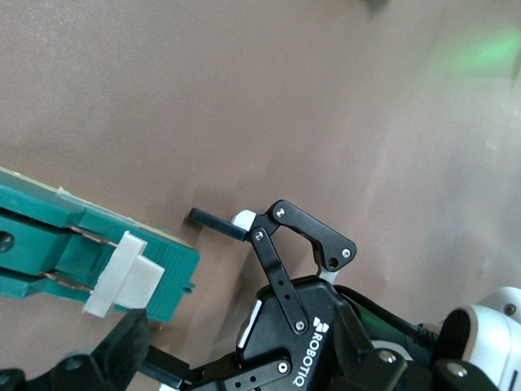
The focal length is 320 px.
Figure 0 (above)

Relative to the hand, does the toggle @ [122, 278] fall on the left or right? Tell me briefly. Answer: It's left for the toggle @ [122, 278].
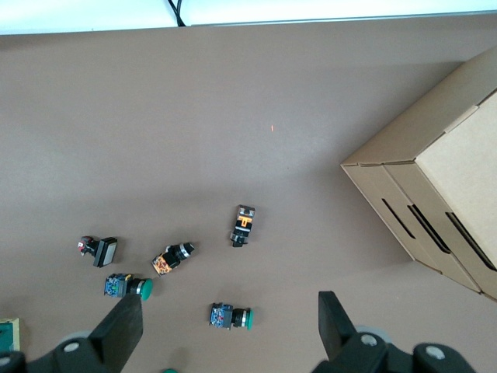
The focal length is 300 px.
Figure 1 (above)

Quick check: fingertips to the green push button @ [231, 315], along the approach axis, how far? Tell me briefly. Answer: It's 0.366 m.
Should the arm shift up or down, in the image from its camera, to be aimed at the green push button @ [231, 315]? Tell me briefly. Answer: Head down to aim at the green push button @ [231, 315].
